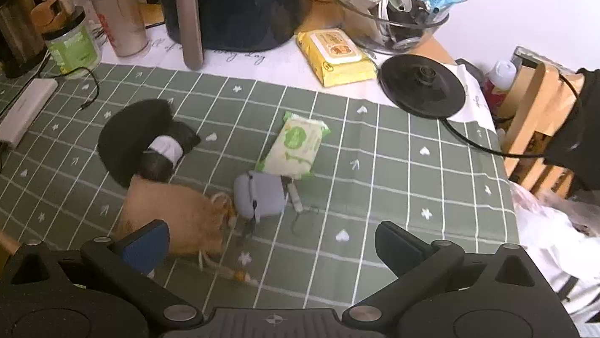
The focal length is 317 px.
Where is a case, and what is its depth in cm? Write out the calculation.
Location: (262, 196)
Edge pixels: (234, 196), (285, 196)
Size in pixels = 285 − 234 = 51 px
Real size ≈ 5.7 cm
Distance = focal length × real size ÷ size in pixels = 317 × 5.7 ÷ 51 = 35.4 cm
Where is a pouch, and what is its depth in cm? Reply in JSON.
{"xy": [181, 213], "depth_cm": 33.2}
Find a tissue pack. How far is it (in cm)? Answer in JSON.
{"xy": [295, 145], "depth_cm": 37.5}
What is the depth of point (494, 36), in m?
0.663
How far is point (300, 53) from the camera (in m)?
0.537
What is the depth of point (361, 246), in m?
0.325
